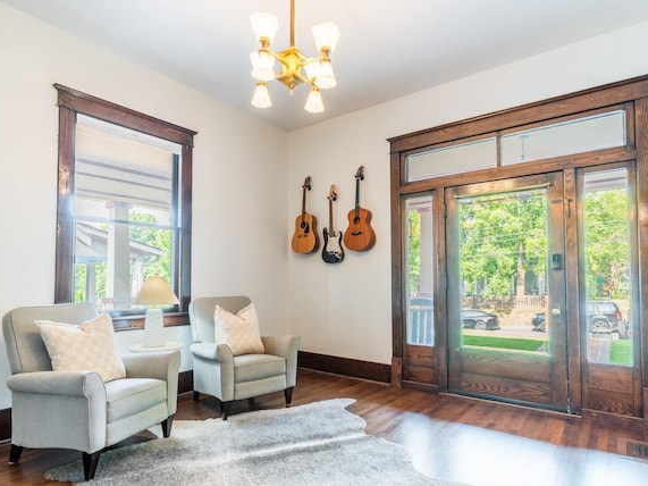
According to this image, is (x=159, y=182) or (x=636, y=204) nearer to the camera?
(x=636, y=204)

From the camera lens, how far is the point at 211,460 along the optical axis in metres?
2.50

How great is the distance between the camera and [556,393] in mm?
3327

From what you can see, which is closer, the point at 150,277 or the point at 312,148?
the point at 150,277

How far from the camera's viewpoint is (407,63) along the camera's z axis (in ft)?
12.1

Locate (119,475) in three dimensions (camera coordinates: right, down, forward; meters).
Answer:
(-1.16, 1.32, 2.32)

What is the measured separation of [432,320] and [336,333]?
4.03 ft

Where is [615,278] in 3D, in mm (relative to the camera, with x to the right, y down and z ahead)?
(2317, 284, 3160)

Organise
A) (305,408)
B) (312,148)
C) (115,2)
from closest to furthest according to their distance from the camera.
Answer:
(115,2) → (305,408) → (312,148)

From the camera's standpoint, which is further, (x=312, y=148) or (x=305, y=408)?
(x=312, y=148)

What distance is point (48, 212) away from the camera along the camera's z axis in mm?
3128

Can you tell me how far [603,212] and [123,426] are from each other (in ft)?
12.5

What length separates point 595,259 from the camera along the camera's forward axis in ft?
10.7

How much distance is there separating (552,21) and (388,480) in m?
3.41

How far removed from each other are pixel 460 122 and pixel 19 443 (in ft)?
13.8

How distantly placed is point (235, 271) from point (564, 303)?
3.28 m

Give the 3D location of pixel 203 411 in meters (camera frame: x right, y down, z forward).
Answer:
(-1.02, 1.43, 3.44)

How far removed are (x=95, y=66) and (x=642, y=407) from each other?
512 cm

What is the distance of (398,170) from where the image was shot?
4.36 meters

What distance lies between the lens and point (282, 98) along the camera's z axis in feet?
14.4

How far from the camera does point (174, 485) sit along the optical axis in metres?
2.21

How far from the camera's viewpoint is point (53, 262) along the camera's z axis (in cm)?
314

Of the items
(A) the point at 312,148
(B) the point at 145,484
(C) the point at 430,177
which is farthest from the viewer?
(A) the point at 312,148
